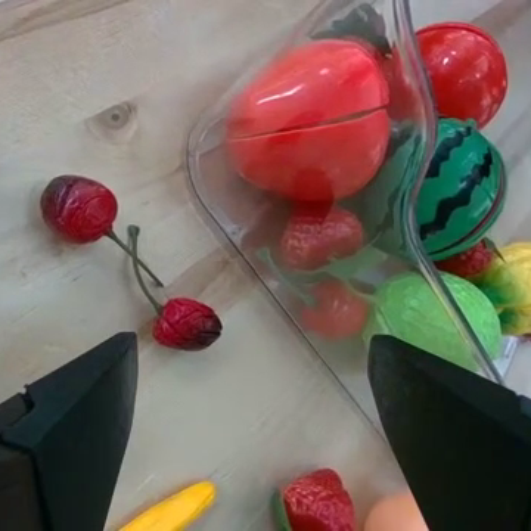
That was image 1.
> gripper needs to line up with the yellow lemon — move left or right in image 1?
right
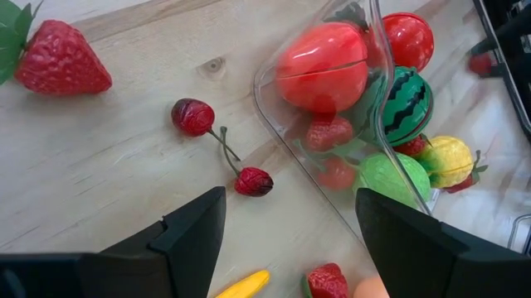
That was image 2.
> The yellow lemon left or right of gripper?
right
